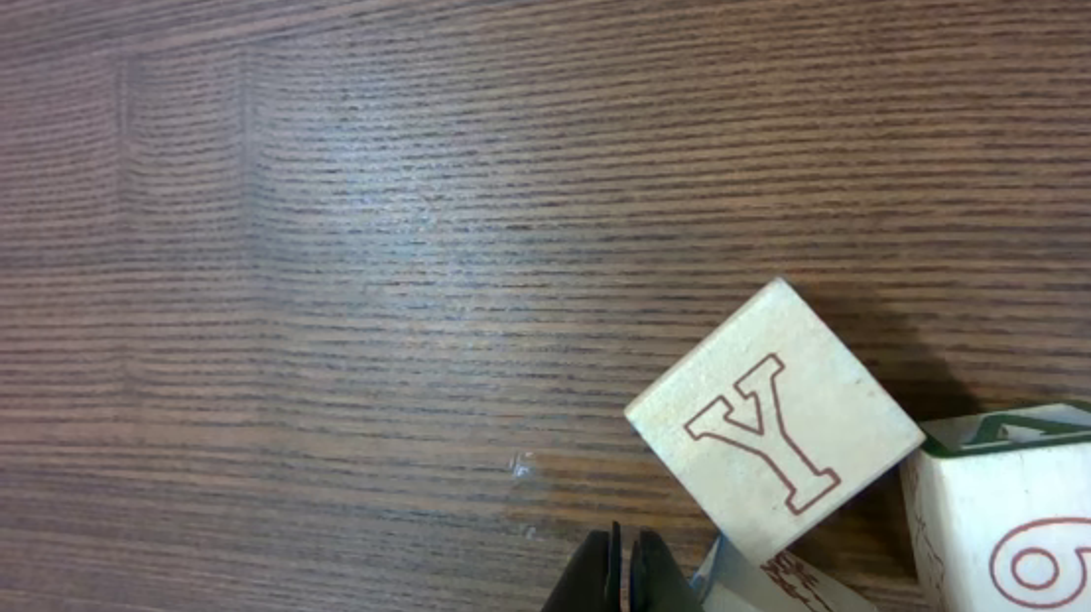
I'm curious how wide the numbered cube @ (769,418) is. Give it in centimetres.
3.0 cm

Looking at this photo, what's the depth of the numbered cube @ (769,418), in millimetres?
It's roughly 89 mm from the lens.

